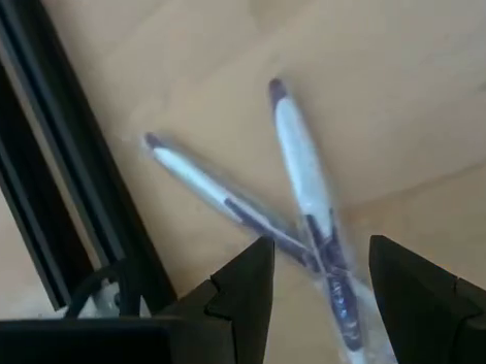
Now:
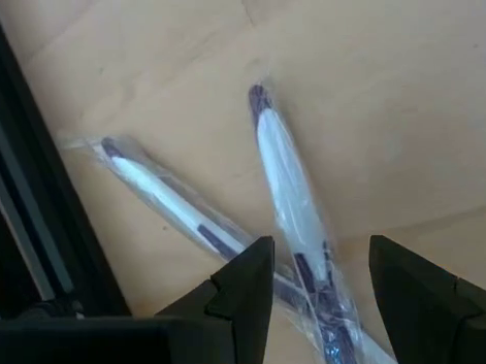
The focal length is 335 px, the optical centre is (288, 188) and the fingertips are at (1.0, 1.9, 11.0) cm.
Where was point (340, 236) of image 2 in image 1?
[346, 202]
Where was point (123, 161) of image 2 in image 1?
[162, 150]
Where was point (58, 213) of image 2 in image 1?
[110, 196]
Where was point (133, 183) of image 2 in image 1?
[171, 168]
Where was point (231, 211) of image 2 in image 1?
[255, 186]
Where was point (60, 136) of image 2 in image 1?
[111, 133]
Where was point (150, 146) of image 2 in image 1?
[185, 137]
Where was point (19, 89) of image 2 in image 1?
[79, 96]
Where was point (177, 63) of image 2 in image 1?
[205, 68]
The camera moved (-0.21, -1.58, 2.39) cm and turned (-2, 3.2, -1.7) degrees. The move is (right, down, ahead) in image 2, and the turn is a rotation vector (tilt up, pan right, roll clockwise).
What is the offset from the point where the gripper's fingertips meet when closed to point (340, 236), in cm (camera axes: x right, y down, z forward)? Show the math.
Same point in image 1: (346, 202)
Lens distortion: small
Without the rotation = (346, 202) rotated by (2, -3.2, 1.7) degrees = (327, 192)
Parallax in y = 192 − 236 = -44 px
Pixels from centre = 192 − 188 = 4 px
Depth = (focal length × move down − pixels from centre × move ahead) / parallax = (335 × (-1.58) − 4 × 2.39) / (-44) = (-529.3 − 9.56) / (-44) = -538.86 / (-44) = 12.2 cm
Right of the camera = (x − centre x) × depth / focal length = (340 − 288) × 12.2 / 335 = 1.9 cm
Down from the camera = (y − centre y) × depth / focal length = (236 − 188) × 12.2 / 335 = 1.7 cm
Offset = (right, down, depth) − fingertips = (1.9, 1.7, 12.2) − (1.0, 1.9, 11.0) = (0.9, -0.2, 1.2) cm
Would the fingertips close on that exact spot? maybe
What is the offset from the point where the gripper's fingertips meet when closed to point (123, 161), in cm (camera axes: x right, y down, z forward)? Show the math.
Same point in image 1: (162, 150)
Lens distortion: small
Without the rotation = (162, 150) rotated by (2, -3.2, 1.7) degrees = (141, 133)
Parallax in y = 133 − 161 = -28 px
Pixels from centre = 133 − 188 = -55 px
Depth = (focal length × move down − pixels from centre × move ahead) / parallax = (335 × (-1.58) − (-55) × 2.39) / (-28) = (-529.3 − (-131.45)) / (-28) = -397.85 / (-28) = 14.2 cm
Right of the camera = (x − centre x) × depth / focal length = (123 − 288) × 14.2 / 335 = -7.0 cm
Down from the camera = (y − centre y) × depth / focal length = (161 − 188) × 14.2 / 335 = -1.1 cm
Offset = (right, down, depth) − fingertips = (-7.0, -1.1, 14.2) − (1.0, 1.9, 11.0) = (-8.0, -3.0, 3.2) cm
Would the fingertips close on that exact spot? no
